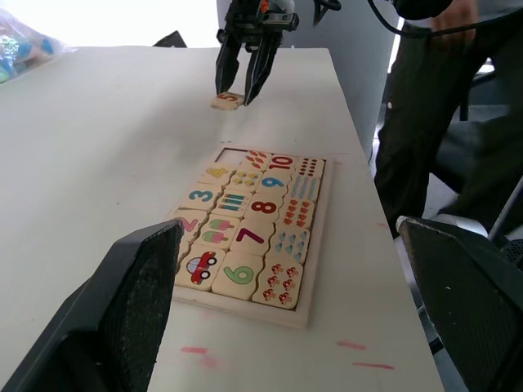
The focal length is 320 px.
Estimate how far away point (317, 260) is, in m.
0.23
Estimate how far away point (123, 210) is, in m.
0.28
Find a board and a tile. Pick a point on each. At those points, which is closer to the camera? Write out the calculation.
Board: at (265, 216), depth ≈ 26.6 cm
Tile: at (240, 269), depth ≈ 22.3 cm
Depths: 22.3 < 26.6
Closer: tile
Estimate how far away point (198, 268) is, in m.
0.22
